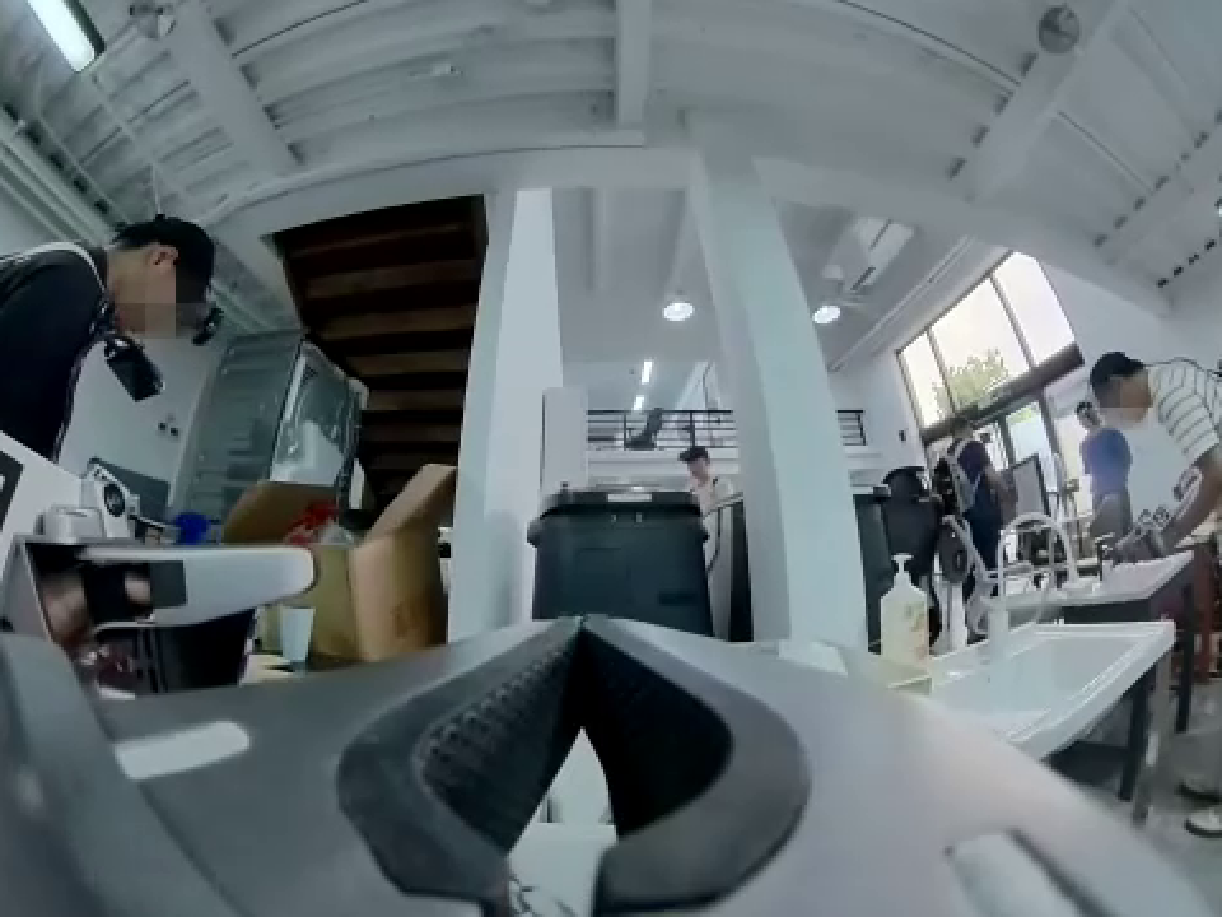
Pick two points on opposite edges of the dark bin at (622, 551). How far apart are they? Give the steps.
Actual size ≈ 52.1 cm
Opposite edges: (538, 561), (703, 561)
Size in the image = 703 - 538 = 165 px
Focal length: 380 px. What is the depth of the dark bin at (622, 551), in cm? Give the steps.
Depth = focal length · actual size / size in the image = 380 · 52.1 / 165 = 120.0 cm
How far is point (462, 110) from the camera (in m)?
1.395
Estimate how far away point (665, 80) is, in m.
1.287
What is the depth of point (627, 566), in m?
1.107
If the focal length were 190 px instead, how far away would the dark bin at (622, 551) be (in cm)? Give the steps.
Depth = focal length · actual size / size in the image = 190 · 52.1 / 165 = 60.0 cm
